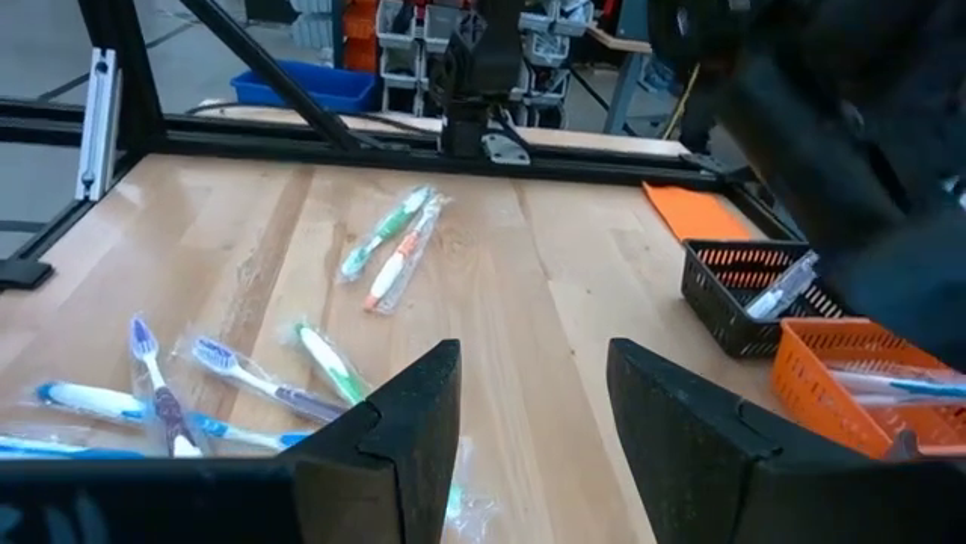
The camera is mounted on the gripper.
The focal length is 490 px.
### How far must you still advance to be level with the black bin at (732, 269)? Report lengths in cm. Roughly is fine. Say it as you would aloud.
Thirty-four centimetres

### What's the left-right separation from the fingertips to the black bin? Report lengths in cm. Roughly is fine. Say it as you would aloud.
Right: twenty-two centimetres

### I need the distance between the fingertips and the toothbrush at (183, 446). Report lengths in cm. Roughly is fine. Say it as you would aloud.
Twenty-three centimetres

